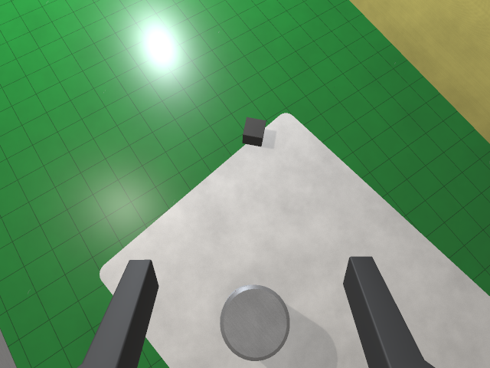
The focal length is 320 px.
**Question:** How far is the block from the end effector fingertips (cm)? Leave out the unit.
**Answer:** 38.3

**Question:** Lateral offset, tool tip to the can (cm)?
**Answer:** 0.8 right

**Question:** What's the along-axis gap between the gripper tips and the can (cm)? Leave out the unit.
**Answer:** 10.9

